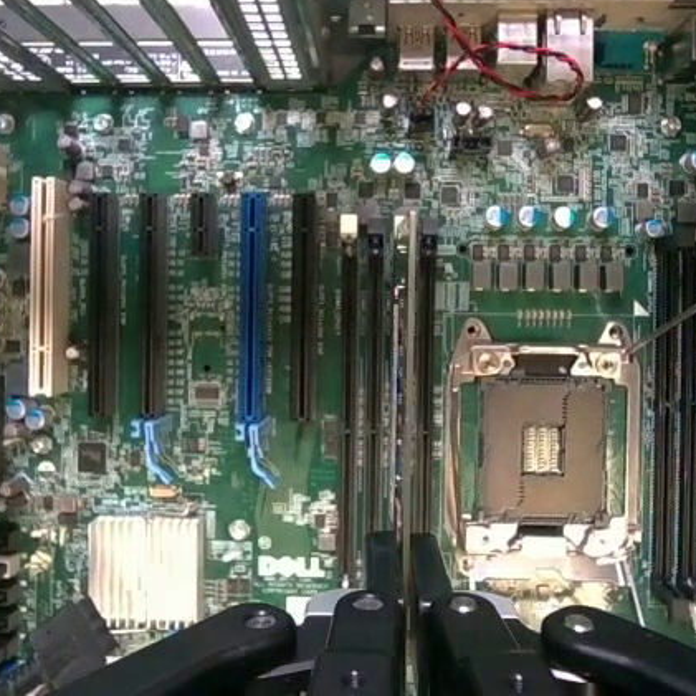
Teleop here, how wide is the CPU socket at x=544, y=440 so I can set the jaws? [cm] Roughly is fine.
8
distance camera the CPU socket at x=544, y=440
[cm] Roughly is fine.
26
